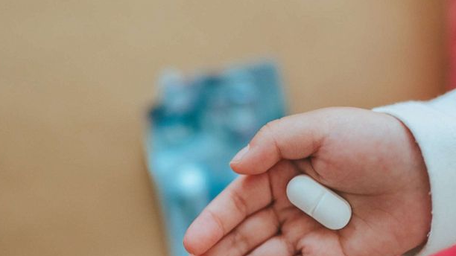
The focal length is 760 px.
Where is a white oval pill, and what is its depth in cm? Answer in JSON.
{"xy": [318, 202], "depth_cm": 24.0}
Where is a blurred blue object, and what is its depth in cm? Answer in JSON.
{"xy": [206, 169], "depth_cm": 38.9}
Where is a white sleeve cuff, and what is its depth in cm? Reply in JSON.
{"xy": [442, 173], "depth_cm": 23.9}
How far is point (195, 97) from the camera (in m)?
0.391
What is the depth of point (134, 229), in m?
0.388
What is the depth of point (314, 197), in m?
0.240
